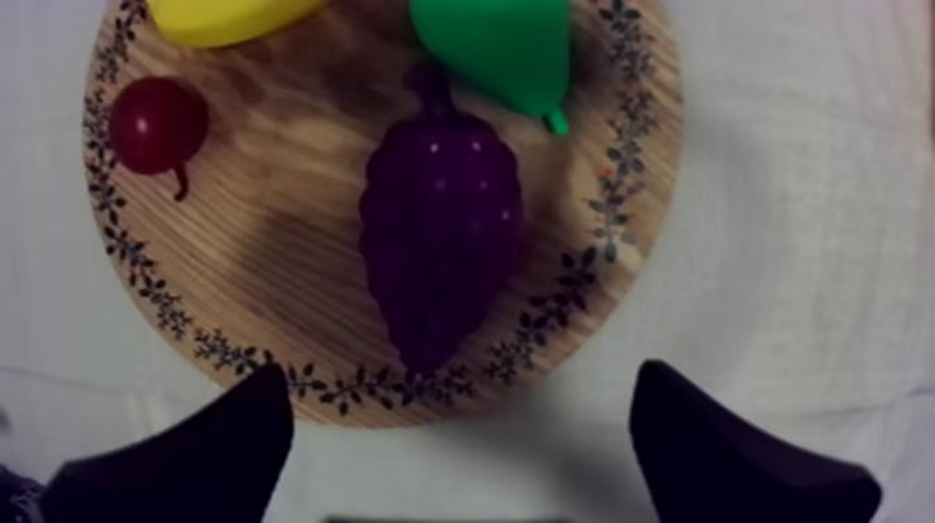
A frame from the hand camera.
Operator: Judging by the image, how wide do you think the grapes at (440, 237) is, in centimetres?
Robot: About 6 centimetres
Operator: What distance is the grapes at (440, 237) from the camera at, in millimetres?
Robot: About 196 millimetres
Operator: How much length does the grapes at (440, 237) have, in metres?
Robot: About 0.12 metres
